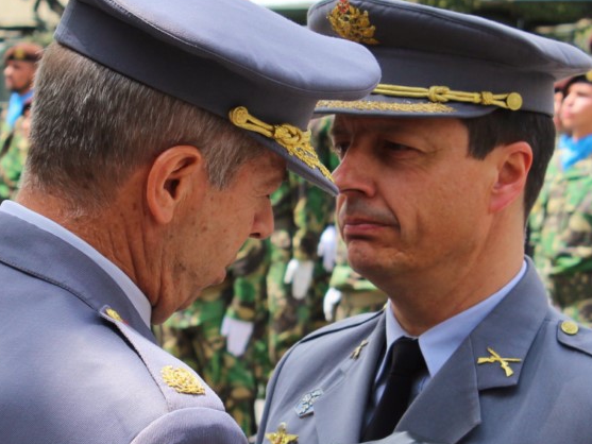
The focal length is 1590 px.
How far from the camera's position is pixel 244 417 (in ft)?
28.6

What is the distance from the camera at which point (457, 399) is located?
7.24ft

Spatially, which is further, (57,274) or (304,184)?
(304,184)

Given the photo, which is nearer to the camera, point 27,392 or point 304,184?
point 27,392

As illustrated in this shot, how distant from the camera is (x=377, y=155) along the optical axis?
2.40 meters

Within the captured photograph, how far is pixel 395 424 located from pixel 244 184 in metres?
0.68

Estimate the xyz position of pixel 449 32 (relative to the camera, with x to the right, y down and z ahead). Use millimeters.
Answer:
(221, -274, 2320)

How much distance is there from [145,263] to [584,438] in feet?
2.14

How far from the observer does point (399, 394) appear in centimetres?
238

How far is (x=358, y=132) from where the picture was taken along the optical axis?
7.97 feet

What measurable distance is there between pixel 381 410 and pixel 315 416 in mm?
121

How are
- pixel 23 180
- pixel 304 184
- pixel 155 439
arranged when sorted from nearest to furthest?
pixel 155 439
pixel 23 180
pixel 304 184

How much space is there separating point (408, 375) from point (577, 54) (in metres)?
0.55

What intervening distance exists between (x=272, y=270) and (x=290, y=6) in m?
13.6

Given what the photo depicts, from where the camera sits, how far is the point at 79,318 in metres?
1.68

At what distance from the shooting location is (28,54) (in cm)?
1144

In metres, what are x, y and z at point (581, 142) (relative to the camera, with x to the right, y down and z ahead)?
(1.30, -0.36, 7.37)

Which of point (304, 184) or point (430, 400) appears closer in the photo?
point (430, 400)

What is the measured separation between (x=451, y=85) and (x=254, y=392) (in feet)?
21.0

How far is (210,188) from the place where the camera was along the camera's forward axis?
68.9 inches

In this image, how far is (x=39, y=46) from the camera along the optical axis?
56.3 feet

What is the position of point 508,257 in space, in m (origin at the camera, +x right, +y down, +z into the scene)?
(0.32, 0.05, 2.46)

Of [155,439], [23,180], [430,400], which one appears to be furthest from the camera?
[430,400]
